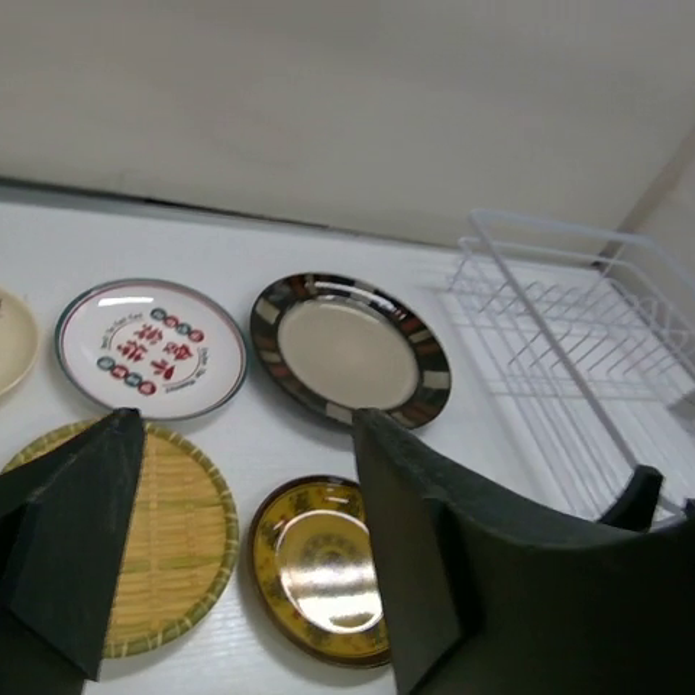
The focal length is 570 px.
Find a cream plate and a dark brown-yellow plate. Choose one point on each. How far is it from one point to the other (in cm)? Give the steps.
Cream plate: pixel (149, 346), depth ≈ 53.9 cm
Dark brown-yellow plate: pixel (310, 536), depth ≈ 45.1 cm
Difference in the image plane ≈ 21.1 cm
Depth difference = 53.9 − 45.1 = 8.8 cm
Distance = √(difference in the image plane² + depth difference²) = √(21.1² + 8.8²) = 22.9 cm
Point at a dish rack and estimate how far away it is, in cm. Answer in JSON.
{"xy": [590, 348], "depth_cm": 76.4}
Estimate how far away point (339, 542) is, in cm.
45.6
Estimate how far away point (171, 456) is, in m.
0.451
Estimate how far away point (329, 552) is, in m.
0.447
